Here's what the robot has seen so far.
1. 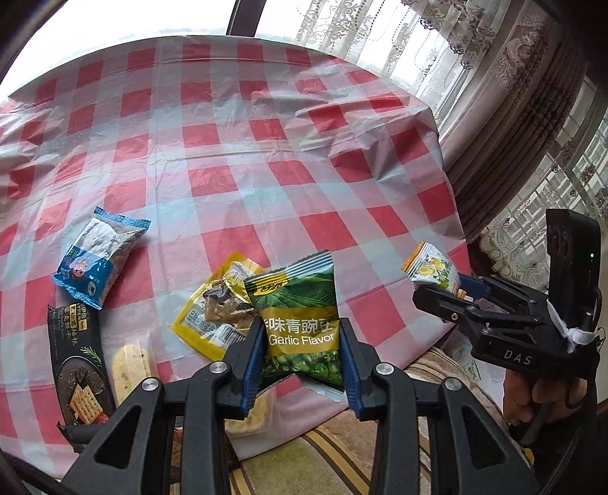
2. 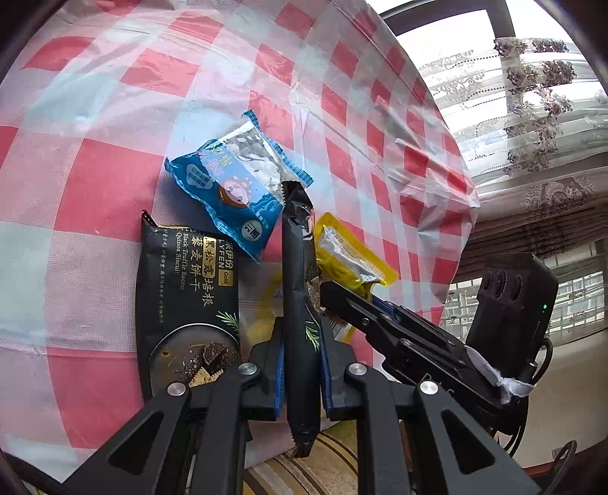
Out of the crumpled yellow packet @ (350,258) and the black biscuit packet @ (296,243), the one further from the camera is the crumpled yellow packet.
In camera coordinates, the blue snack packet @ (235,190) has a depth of 127 millimetres.
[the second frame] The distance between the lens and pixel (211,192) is 119 millimetres.
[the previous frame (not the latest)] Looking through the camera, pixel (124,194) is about 211 millimetres away.
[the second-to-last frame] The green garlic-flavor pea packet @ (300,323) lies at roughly 102 millimetres from the camera.
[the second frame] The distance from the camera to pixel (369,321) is 130 millimetres.
